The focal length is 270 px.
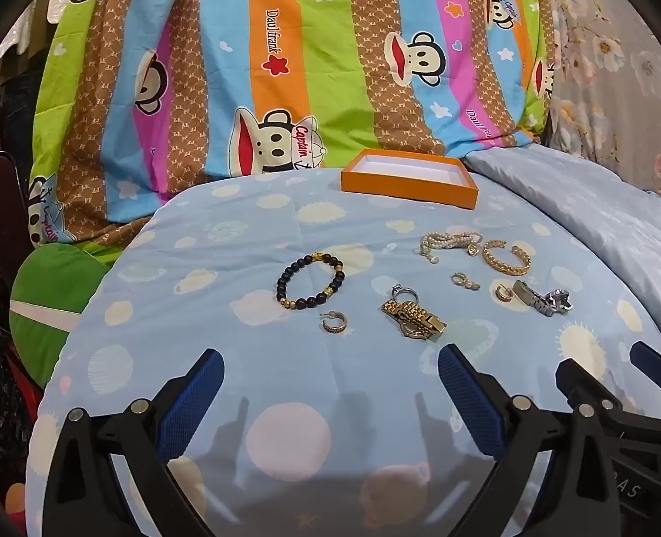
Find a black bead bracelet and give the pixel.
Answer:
(310, 280)

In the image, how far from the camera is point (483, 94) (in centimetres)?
61.9

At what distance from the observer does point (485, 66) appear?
0.59m

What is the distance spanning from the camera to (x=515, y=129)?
676mm

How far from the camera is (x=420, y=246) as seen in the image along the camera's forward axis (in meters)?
0.27

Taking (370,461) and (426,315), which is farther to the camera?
(426,315)

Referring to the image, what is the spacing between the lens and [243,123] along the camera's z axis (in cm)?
49.9

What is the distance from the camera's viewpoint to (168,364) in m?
0.16

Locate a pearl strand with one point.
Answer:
[449,245]

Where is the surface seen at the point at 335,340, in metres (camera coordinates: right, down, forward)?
(0.003, 0.050, 0.181)

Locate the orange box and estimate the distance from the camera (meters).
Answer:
[410,192], 0.368 meters

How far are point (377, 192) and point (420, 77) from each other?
491 mm

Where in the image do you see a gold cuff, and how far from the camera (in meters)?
(505,259), 0.250 meters

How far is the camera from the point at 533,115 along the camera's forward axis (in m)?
0.71

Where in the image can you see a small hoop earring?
(333, 323)

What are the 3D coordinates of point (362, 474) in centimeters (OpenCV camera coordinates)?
(1.7, 10.6, 10.7)

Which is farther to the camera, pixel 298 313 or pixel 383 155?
pixel 383 155

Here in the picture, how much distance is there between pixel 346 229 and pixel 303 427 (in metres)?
0.22

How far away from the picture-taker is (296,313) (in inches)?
7.96

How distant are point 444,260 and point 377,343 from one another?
0.409 feet

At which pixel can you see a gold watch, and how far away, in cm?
(414, 321), 18.1 cm

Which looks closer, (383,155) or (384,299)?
(384,299)

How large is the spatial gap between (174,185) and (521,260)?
662 mm
